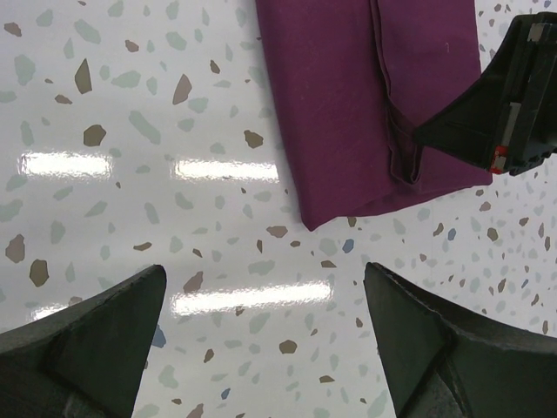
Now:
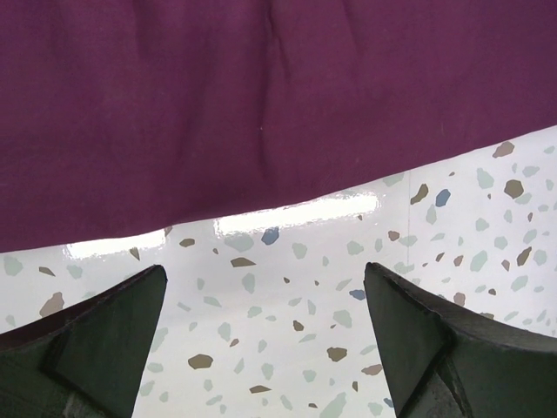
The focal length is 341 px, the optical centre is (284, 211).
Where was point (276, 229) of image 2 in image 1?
[352, 242]
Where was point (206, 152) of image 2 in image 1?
[332, 176]
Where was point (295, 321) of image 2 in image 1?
[357, 318]
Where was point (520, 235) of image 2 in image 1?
[498, 268]
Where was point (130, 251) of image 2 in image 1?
[257, 245]
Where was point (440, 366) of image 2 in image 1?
on the gripper
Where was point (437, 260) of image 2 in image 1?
[449, 280]
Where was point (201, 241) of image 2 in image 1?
[304, 244]
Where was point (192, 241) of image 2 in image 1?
[299, 243]
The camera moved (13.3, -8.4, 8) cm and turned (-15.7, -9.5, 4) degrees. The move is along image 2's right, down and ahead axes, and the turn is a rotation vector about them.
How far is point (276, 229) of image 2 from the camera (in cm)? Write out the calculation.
Match in image 1: (352, 242)
Lens distortion: small
Without the rotation = (352, 242) rotated by (15.7, 9.5, -4) degrees = (414, 140)
Parallax in x = 414 - 276 = 138 px
Pixels from centre = 414 - 284 = 130 px
Depth = (focal length * move right - pixels from centre * move ahead) / parallax = (341 * 13.3 - 130 * 8) / 138 = (4535.3 - 1040) / 138 = 3495.3 / 138 = 25.3 cm
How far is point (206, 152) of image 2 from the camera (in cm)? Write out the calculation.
Match in image 1: (332, 176)
Lens distortion: small
Without the rotation = (332, 176) rotated by (15.7, 9.5, -4) degrees = (391, 67)
Parallax in x = 391 - 206 = 185 px
Pixels from centre = 391 - 284 = 107 px
Depth = (focal length * move right - pixels from centre * move ahead) / parallax = (341 * 13.3 - 107 * 8) / 185 = (4535.3 - 856) / 185 = 3679.3 / 185 = 19.9 cm
